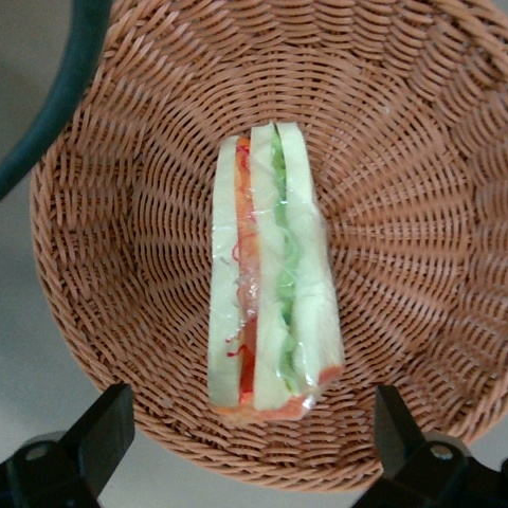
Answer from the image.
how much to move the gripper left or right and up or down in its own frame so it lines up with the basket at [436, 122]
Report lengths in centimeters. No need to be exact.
It's 10 cm right and 12 cm up.

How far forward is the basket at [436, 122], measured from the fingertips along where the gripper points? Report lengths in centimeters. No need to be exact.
The basket at [436, 122]: 8 cm.

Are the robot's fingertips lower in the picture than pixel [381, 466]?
No.

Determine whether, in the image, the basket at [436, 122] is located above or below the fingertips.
In the image, the basket at [436, 122] is above the fingertips.

